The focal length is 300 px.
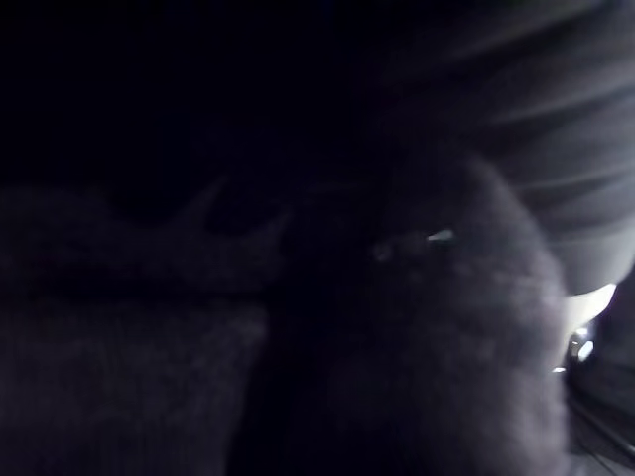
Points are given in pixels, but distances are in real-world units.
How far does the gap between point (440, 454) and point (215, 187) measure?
0.310ft

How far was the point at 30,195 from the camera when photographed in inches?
3.20

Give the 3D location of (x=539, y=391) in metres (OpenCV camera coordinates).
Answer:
(0.045, 0.030, 0.062)

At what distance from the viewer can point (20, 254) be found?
3.21 inches

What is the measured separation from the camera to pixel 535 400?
0.062 m

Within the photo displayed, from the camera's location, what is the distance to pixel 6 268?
0.077 meters

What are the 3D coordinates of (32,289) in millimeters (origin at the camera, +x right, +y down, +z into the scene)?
(-81, 12, 82)

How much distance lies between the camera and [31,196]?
0.082 meters

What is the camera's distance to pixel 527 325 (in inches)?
2.64

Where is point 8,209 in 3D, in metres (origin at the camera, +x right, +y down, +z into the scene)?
(-0.081, -0.010, 0.075)

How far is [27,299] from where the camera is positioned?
0.081 m

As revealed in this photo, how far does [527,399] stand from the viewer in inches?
2.45

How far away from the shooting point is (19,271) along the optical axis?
0.263 feet
